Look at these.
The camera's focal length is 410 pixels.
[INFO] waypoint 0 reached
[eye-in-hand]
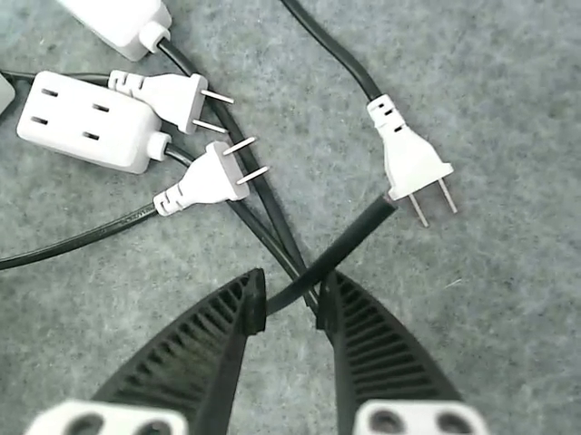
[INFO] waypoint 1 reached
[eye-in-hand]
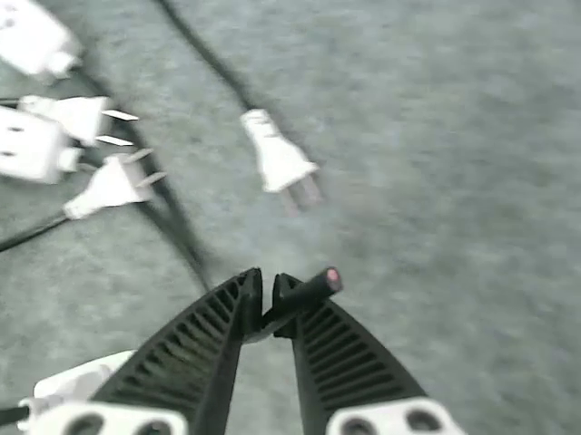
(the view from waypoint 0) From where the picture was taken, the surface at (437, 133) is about 6.6 in away.
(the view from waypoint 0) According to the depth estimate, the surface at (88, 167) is 7.2 in from the camera.
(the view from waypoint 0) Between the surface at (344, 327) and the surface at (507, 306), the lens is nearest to the surface at (344, 327).
